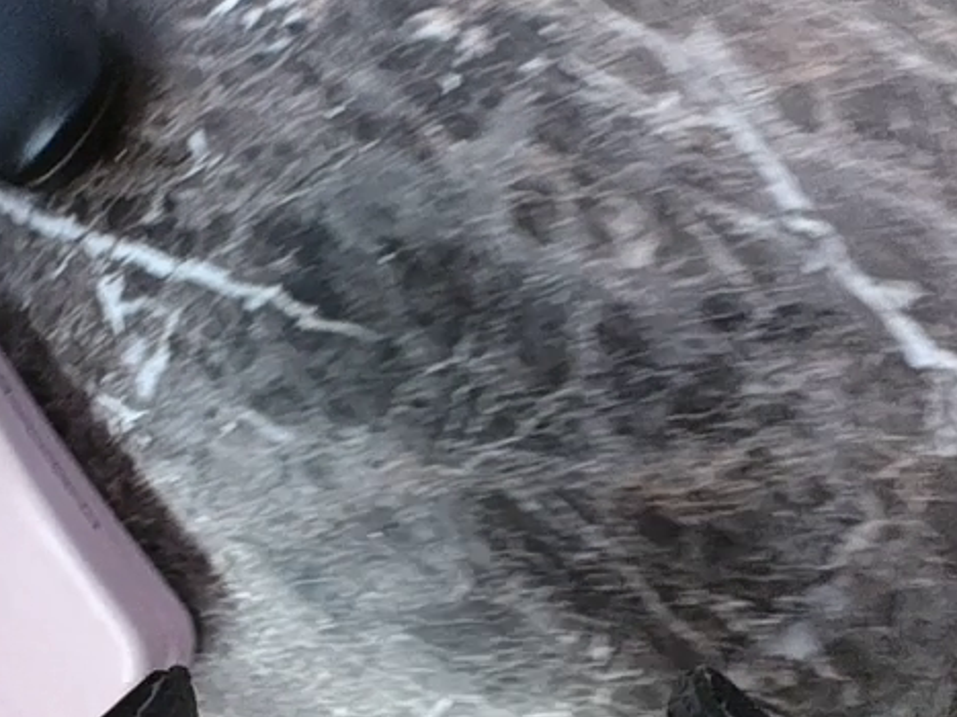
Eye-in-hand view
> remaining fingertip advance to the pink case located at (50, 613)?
5.1 cm
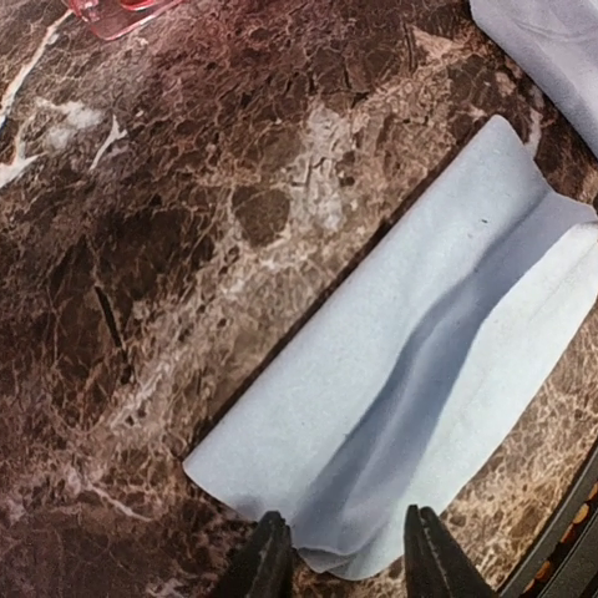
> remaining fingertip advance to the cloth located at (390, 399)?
2.7 cm
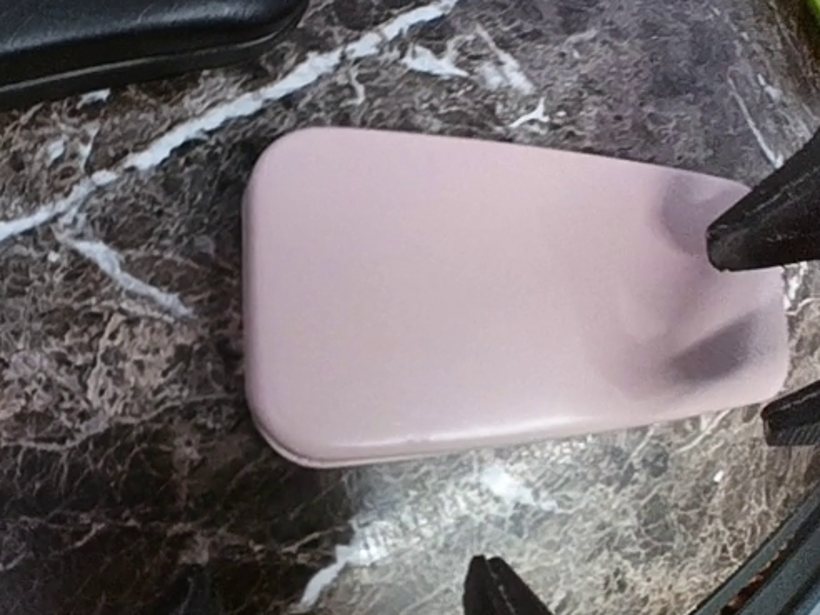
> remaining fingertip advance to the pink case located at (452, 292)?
4.1 cm
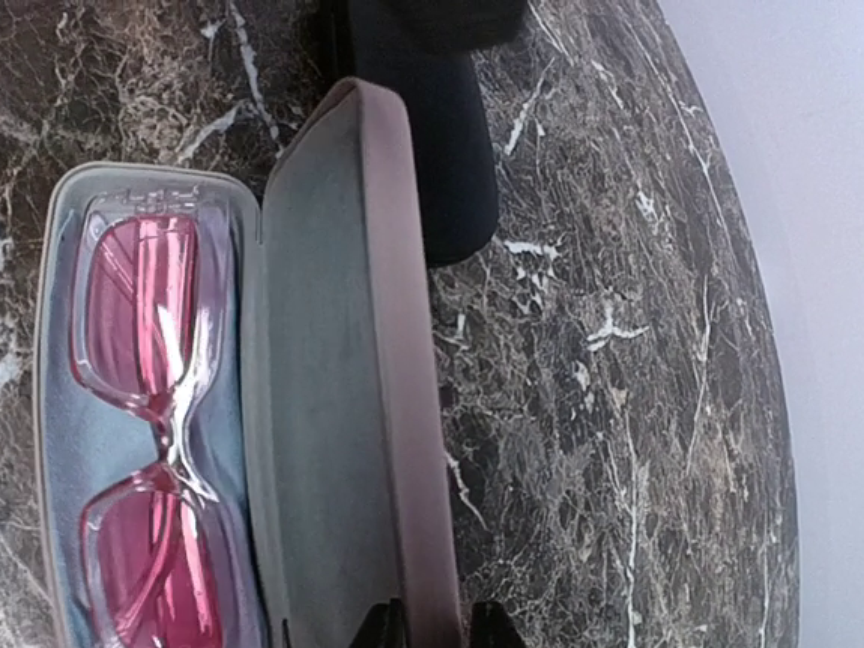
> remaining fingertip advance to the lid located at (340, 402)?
3.5 cm
